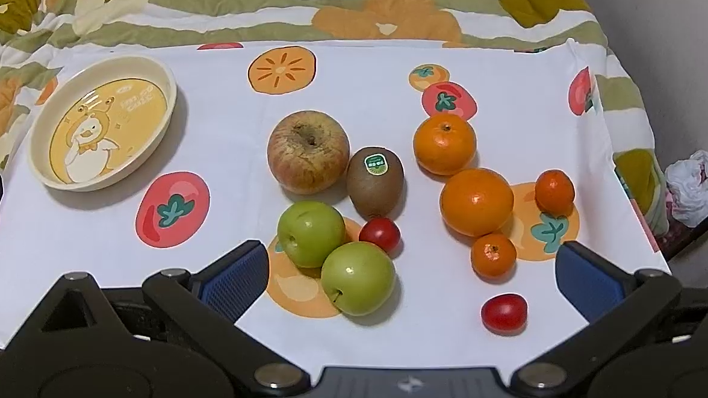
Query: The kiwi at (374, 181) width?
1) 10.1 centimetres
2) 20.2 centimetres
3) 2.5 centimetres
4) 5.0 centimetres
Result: 4) 5.0 centimetres
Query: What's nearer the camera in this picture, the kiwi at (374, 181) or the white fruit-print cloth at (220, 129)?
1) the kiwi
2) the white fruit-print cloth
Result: 1) the kiwi
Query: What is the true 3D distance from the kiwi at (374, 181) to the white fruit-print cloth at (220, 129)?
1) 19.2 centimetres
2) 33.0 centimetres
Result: 1) 19.2 centimetres
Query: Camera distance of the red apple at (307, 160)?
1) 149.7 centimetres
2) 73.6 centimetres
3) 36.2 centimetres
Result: 3) 36.2 centimetres
